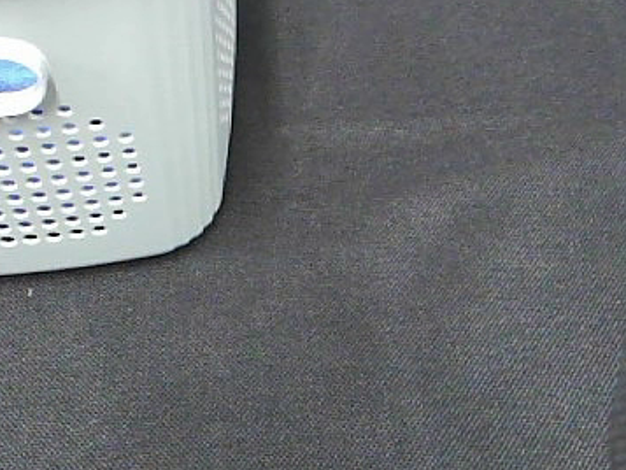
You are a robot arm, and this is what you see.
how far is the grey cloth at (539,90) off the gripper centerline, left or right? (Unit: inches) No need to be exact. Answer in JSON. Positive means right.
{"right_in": 6}
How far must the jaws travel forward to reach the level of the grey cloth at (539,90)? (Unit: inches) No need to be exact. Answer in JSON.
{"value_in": 15}
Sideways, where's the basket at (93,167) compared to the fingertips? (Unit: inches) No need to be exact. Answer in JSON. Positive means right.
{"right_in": -3}
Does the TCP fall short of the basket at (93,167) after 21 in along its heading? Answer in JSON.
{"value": false}
